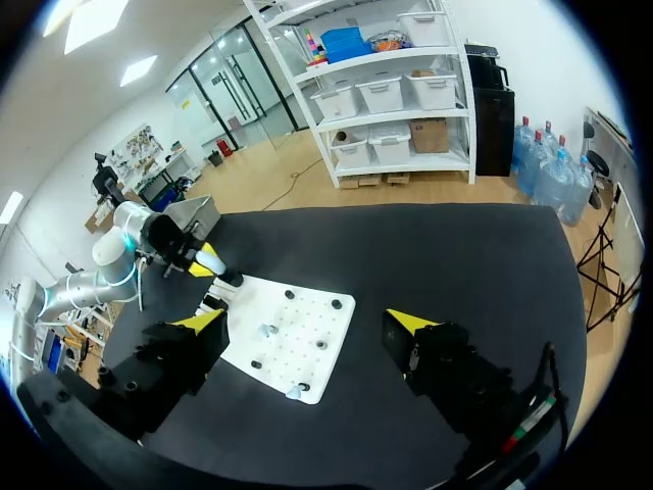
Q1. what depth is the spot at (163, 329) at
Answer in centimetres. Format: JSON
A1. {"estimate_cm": 6}

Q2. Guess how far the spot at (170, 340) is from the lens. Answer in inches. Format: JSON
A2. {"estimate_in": 2}

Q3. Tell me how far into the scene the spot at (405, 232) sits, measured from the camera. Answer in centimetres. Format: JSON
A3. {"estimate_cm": 33}

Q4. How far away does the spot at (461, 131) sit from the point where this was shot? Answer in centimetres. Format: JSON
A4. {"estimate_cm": 137}

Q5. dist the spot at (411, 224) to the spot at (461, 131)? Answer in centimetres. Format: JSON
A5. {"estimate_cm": 177}

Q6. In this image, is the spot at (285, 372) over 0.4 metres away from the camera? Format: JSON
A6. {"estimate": false}

